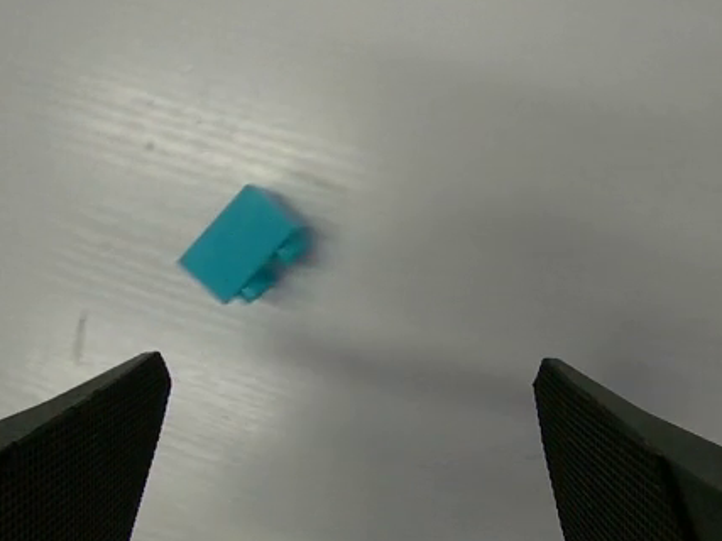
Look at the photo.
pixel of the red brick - not in view
